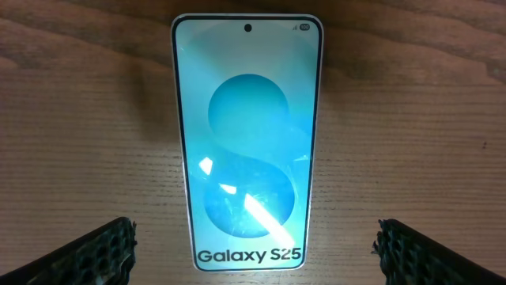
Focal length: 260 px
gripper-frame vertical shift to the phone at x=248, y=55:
6 cm up
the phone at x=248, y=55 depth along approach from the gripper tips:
5 cm
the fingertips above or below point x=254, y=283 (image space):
above
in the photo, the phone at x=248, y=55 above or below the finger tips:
above
